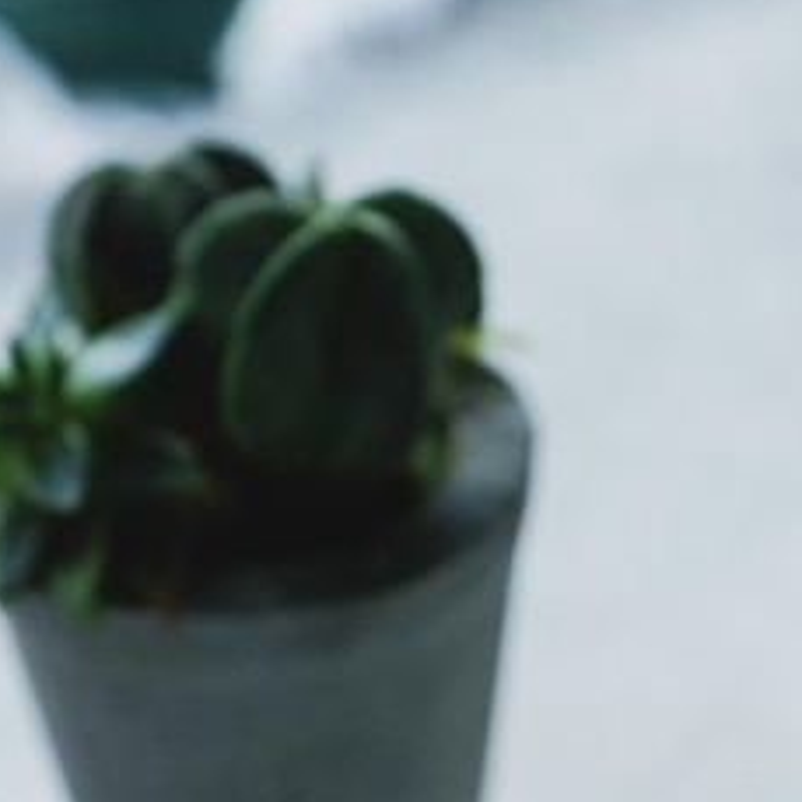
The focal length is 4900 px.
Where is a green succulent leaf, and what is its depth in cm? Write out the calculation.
Position in the image: (330, 355)
Edges: (306, 478), (362, 211)
Span in pixels = √((362 - 306)² + (478 - 211)²) = 273 px
Real span ≈ 2.9 cm
Distance = focal length · real span / span in pixels = 4900 · 2.9 / 273 = 52.1 cm
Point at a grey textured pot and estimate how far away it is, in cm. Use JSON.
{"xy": [299, 765], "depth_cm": 55.1}
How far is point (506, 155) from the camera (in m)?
0.740
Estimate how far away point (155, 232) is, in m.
0.537
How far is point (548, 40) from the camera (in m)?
0.769
